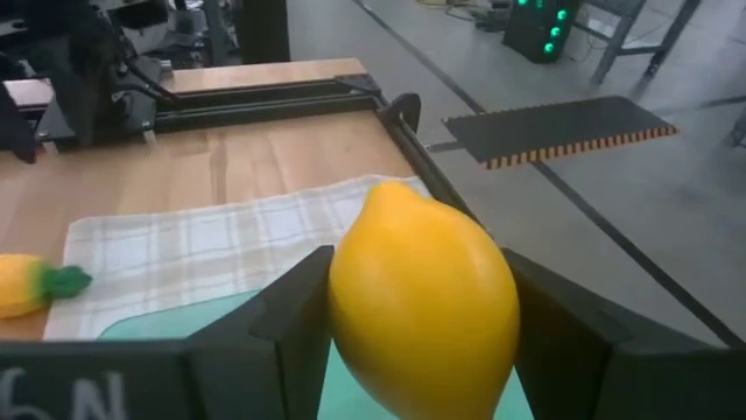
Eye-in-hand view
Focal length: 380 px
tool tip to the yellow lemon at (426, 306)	1.4 inches
